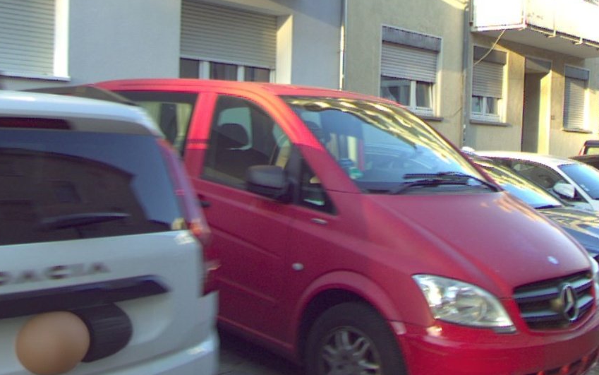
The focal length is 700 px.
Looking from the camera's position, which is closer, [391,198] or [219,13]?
[391,198]

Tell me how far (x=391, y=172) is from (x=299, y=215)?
591 millimetres

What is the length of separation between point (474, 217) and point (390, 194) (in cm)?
48

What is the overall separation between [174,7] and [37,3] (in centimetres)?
192

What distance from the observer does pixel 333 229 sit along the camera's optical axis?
3.93m

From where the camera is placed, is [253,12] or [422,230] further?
[253,12]

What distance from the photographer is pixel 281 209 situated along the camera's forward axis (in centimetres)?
419

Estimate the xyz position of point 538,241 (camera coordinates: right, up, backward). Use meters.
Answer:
(1.31, -0.28, -4.01)

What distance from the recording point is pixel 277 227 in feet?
13.7

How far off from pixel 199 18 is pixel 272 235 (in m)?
6.87

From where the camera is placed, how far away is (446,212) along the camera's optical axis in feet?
12.8

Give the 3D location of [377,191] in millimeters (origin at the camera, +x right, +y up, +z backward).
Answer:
(429, -18, -3939)

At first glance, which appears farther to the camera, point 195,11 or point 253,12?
point 253,12

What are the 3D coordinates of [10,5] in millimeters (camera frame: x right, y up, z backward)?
(-3555, 2155, -8300)

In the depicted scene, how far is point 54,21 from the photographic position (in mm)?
8712

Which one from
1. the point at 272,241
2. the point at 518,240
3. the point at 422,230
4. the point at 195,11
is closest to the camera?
the point at 422,230

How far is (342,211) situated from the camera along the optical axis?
12.8ft

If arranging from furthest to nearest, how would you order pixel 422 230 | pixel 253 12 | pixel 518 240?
pixel 253 12
pixel 518 240
pixel 422 230

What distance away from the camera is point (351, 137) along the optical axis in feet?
19.0

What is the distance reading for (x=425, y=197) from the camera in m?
3.97

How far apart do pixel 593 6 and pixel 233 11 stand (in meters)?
9.88

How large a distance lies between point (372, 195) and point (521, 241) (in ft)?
2.76

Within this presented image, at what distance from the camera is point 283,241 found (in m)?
4.14
